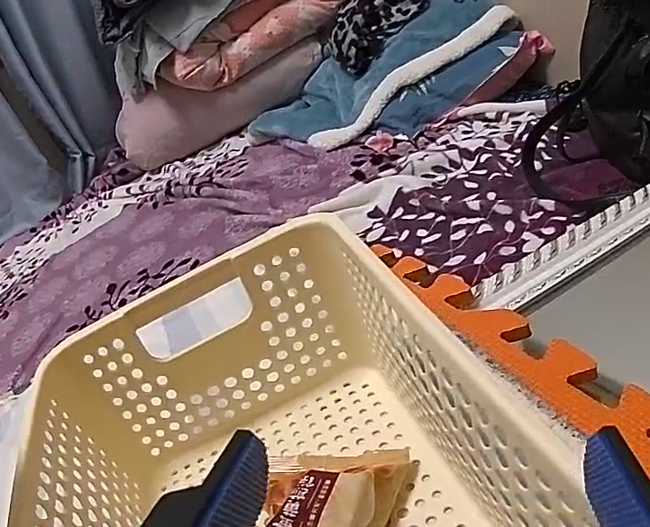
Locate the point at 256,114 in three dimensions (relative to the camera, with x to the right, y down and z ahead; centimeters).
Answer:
(-17.0, -35.1, 128.5)

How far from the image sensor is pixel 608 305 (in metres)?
0.341

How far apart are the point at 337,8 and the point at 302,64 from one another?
15.5cm

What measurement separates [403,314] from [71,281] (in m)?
0.886

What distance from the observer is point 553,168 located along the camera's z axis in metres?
0.695

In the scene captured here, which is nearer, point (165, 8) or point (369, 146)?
point (369, 146)

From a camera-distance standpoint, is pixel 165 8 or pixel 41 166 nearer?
pixel 165 8

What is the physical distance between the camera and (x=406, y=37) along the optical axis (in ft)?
3.389

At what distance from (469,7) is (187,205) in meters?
0.679

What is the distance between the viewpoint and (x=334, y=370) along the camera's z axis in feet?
1.134

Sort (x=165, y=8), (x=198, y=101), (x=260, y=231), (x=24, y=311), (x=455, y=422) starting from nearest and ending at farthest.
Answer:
(x=455, y=422) → (x=260, y=231) → (x=24, y=311) → (x=165, y=8) → (x=198, y=101)

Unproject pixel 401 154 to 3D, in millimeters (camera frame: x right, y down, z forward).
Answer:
(123, -181, 902)

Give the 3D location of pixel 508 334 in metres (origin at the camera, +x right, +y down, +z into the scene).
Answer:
(0.113, 0.044, 0.330)

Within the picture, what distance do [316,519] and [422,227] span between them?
1.675ft

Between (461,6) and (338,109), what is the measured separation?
1.095 feet

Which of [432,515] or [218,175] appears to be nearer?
[432,515]

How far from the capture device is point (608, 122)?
0.607 m

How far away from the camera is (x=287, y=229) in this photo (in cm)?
31.1

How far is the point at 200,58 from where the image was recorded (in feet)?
3.864

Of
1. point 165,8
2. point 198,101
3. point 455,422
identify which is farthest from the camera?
point 198,101

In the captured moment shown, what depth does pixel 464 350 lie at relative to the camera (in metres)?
0.177

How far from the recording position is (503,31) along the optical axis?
989mm

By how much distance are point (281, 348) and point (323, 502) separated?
0.420 feet
